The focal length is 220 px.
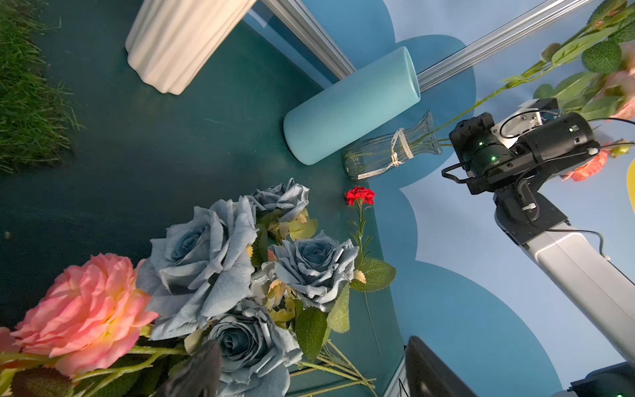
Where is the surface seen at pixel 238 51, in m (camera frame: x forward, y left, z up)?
(0.333, 0.113, 0.229)

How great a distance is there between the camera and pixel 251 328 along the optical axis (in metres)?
0.164

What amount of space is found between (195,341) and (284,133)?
0.312 metres

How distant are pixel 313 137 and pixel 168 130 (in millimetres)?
203

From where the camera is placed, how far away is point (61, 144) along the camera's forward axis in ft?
0.544

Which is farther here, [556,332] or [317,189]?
[556,332]

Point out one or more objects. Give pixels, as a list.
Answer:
- glass vase [389,155]

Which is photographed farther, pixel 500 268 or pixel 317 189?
pixel 500 268

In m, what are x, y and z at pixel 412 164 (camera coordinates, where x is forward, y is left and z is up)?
(0.656, -0.294, 0.138)

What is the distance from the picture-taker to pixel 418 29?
479 mm

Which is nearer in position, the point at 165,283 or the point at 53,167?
the point at 165,283

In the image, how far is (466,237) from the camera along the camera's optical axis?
583mm

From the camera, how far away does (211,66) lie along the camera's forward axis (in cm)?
29.0

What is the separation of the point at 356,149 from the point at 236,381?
1.623 feet

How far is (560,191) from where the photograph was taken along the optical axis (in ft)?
1.567

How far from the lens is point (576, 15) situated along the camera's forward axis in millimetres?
476

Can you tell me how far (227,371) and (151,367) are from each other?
0.054m

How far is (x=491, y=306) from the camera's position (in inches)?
21.77
